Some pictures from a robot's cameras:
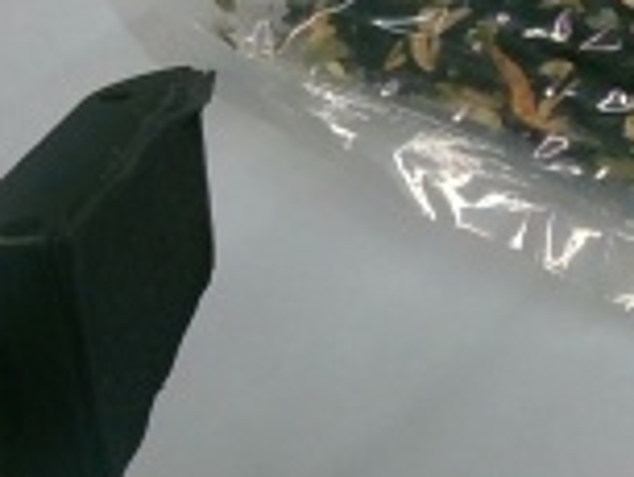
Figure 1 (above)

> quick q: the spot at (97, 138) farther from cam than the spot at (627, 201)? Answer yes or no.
no
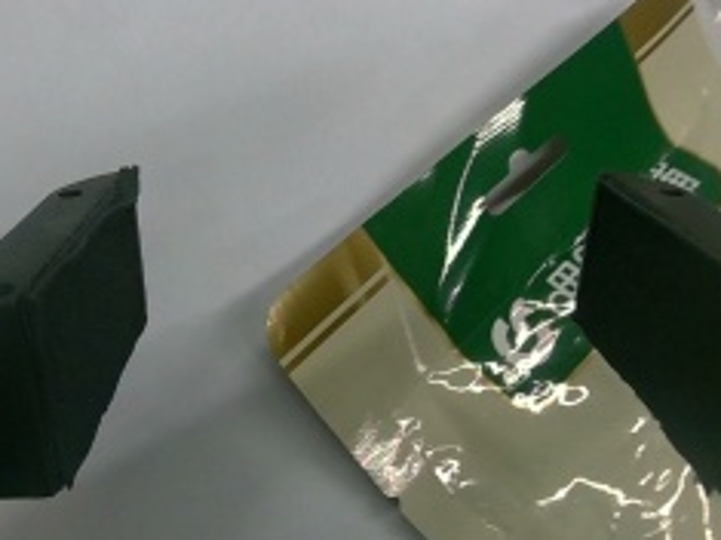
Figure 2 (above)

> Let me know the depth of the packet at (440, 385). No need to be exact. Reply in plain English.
The packet at (440, 385) sits about 127 millimetres away.
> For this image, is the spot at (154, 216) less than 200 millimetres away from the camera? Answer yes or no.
yes
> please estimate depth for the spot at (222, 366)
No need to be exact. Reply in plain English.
120 millimetres or so.
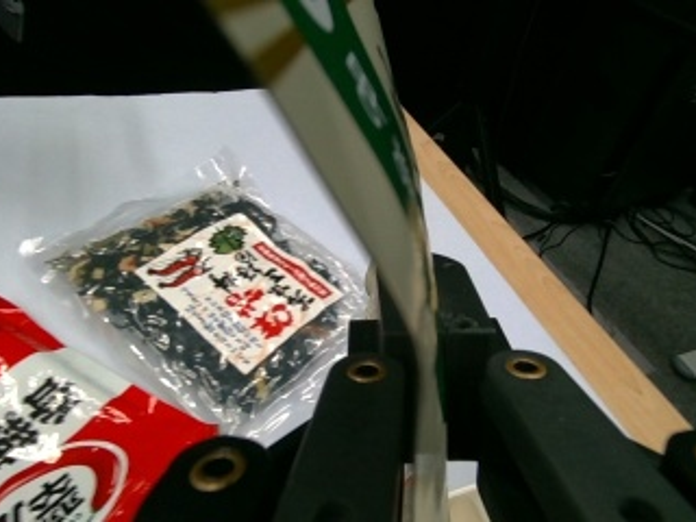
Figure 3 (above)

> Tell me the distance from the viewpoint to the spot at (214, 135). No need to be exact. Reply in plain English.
I'd estimate 539 millimetres.
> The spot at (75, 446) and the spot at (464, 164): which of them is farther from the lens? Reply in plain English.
the spot at (464, 164)
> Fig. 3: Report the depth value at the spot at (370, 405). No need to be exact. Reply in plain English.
Close to 64 millimetres.
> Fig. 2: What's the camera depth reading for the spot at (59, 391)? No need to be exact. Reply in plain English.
Depth: 75 millimetres.
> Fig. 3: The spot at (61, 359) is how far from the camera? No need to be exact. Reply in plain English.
Roughly 313 millimetres from the viewpoint.
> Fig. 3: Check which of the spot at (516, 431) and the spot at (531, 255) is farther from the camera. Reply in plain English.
The spot at (531, 255), by depth.
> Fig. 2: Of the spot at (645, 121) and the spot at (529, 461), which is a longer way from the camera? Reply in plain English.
the spot at (645, 121)
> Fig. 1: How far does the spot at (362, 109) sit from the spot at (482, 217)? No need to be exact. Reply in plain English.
Looks like 41 millimetres.
